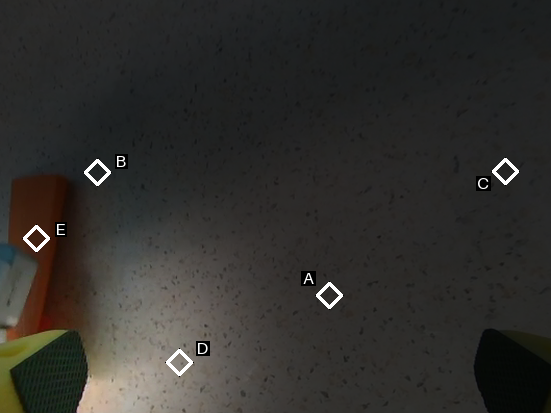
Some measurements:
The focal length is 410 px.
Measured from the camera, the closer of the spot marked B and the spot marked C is the spot marked C.
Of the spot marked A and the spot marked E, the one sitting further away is the spot marked E.
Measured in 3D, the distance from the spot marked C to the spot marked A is 10.2 cm.
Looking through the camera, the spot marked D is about 25.5 cm away.
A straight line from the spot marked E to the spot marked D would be 14.3 cm long.
